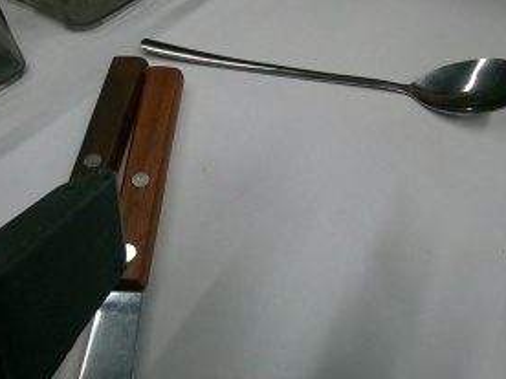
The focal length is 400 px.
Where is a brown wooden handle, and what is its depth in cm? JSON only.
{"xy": [143, 173], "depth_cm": 14.2}
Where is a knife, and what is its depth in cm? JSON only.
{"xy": [109, 359], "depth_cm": 10.9}
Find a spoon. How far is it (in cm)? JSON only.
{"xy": [473, 86], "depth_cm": 18.7}
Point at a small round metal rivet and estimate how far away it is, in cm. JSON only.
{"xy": [92, 160], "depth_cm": 14.3}
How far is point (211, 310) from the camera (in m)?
0.125
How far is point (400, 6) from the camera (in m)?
0.254
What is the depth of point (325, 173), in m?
0.164
